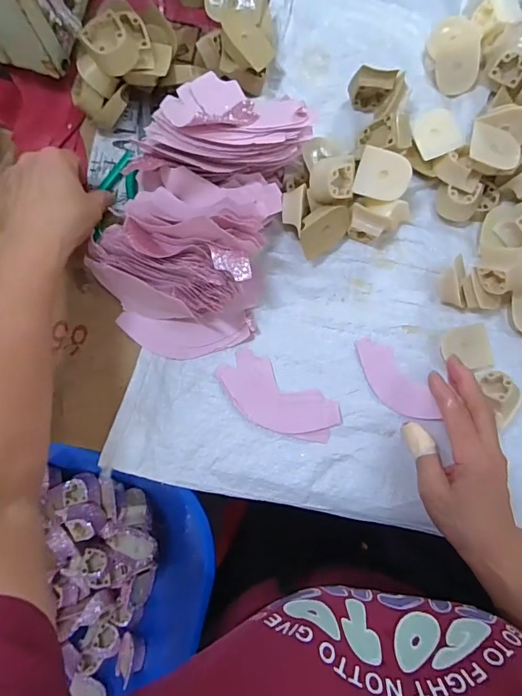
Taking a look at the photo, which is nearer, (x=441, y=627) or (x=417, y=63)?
(x=441, y=627)

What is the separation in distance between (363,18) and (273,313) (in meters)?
0.342

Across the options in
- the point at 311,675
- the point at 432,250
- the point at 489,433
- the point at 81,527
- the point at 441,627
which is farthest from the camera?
the point at 81,527

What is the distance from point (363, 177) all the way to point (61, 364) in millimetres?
343

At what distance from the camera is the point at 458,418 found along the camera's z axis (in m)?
0.362

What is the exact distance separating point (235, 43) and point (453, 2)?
0.827ft

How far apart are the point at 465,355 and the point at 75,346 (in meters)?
0.385

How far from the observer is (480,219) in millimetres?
449

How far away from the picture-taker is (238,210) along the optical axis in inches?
15.58

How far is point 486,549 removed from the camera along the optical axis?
0.340m

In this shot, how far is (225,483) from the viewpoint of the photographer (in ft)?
1.376

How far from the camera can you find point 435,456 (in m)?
0.370

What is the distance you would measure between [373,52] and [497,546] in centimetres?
49.5

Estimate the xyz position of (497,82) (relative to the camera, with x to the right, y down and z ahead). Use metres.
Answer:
(0.245, -0.275, 0.452)

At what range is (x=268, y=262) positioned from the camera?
45.1cm

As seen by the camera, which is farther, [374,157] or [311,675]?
[374,157]

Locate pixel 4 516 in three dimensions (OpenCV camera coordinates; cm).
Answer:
(-16.2, 10.6, 27.6)

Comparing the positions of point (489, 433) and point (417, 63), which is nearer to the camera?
point (489, 433)

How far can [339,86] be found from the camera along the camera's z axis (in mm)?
470

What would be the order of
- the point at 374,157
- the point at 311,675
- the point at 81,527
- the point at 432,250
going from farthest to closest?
1. the point at 81,527
2. the point at 432,250
3. the point at 374,157
4. the point at 311,675

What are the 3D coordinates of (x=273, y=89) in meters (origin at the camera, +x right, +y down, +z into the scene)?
(0.013, -0.281, 0.475)

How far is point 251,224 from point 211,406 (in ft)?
0.582

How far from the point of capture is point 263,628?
0.256m
